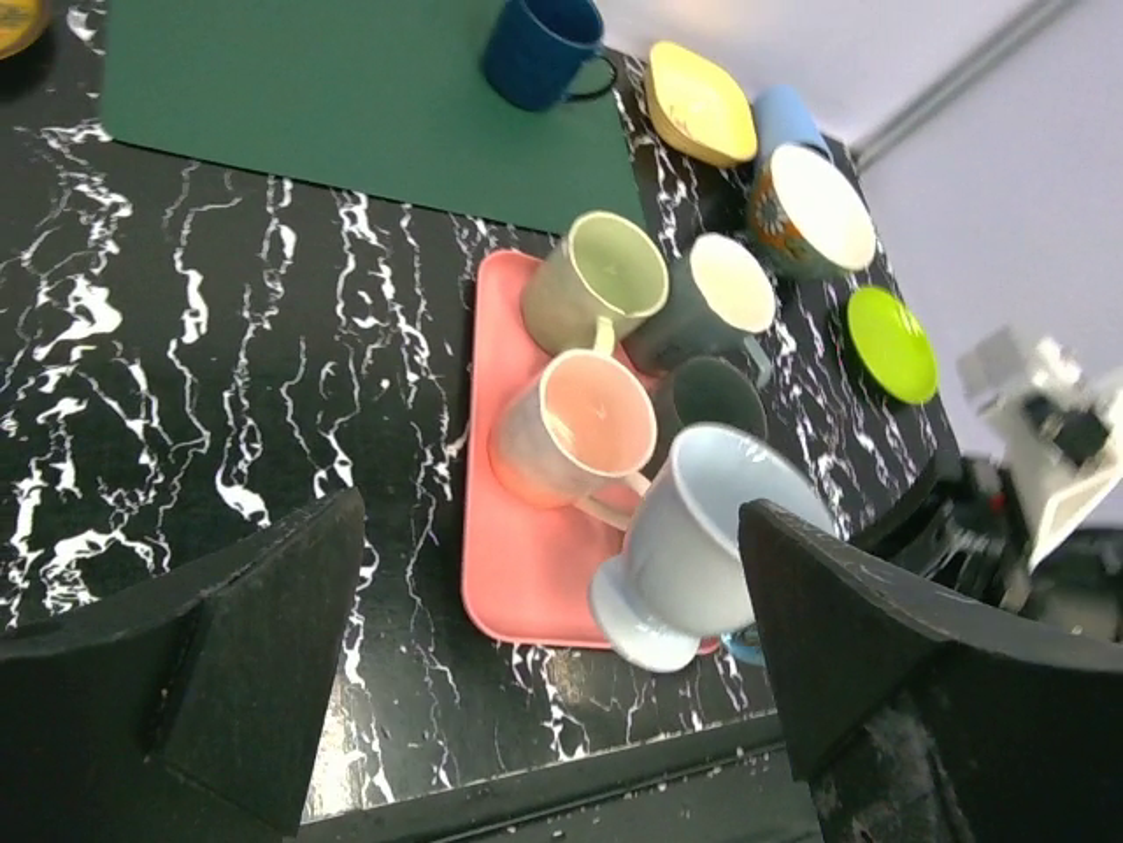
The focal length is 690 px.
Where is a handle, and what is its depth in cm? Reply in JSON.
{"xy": [593, 508], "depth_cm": 48.2}
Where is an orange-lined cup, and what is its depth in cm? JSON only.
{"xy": [564, 461], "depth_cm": 41.4}
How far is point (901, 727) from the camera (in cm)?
8.3
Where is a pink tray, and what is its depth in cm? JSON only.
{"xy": [532, 561], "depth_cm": 47.1}
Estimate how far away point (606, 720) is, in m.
0.46
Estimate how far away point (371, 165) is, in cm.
53.2
